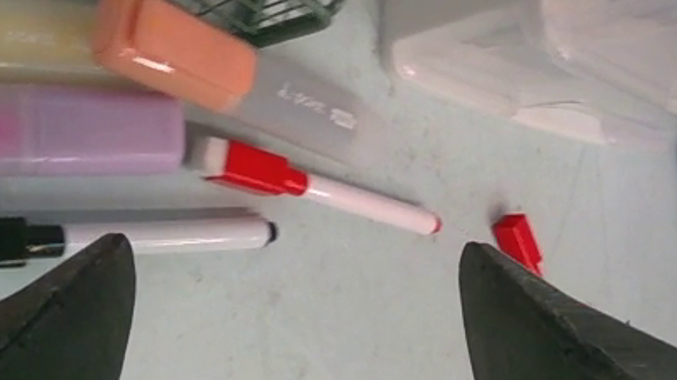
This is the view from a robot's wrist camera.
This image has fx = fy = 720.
Comparing the fat orange highlighter at (x=175, y=54) with the red-capped marker at (x=240, y=165), the nearer to the camera is the fat orange highlighter.
The span of the fat orange highlighter at (x=175, y=54) from edge to edge is 0.02 m.
